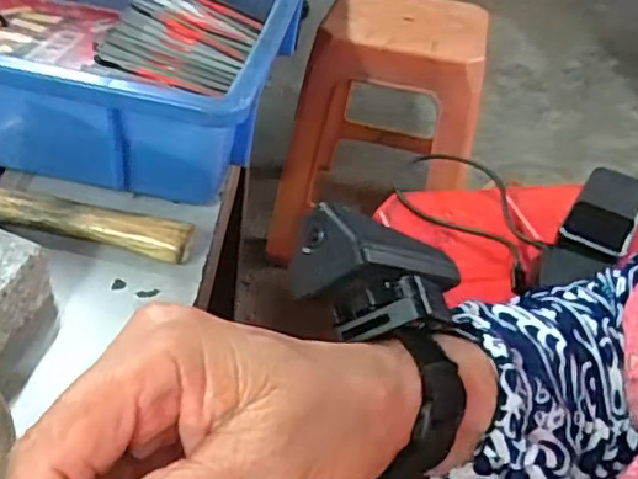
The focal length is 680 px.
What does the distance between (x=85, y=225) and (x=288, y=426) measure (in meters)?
0.219

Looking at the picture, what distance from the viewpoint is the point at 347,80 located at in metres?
1.167

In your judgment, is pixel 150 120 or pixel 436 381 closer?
pixel 436 381

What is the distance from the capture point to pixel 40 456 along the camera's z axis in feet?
0.489

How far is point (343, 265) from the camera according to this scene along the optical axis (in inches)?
8.87

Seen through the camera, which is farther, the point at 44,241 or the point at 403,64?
the point at 403,64

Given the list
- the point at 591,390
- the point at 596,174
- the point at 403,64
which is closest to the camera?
the point at 591,390

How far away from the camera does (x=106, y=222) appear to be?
0.352m

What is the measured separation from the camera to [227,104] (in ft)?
1.111

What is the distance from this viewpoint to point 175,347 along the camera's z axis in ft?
0.554

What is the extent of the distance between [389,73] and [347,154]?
45.3 centimetres

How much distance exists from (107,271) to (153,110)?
0.085m

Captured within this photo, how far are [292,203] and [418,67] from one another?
359 mm

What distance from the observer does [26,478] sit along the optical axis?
147 mm

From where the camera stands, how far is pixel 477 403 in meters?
0.262

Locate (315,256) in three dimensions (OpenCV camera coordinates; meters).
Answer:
(-0.001, 0.006, 0.235)

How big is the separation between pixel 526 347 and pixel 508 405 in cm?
3.2

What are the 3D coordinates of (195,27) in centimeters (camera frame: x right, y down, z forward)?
(-9.3, -15.9, 50.2)

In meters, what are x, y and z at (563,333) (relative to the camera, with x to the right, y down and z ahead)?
(0.104, 0.040, 0.301)

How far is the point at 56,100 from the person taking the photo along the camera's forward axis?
1.145ft

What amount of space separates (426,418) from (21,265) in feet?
0.623

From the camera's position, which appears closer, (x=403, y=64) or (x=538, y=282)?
(x=538, y=282)

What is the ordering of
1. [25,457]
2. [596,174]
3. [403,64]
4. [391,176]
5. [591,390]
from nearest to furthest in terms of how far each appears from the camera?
[25,457]
[591,390]
[596,174]
[403,64]
[391,176]
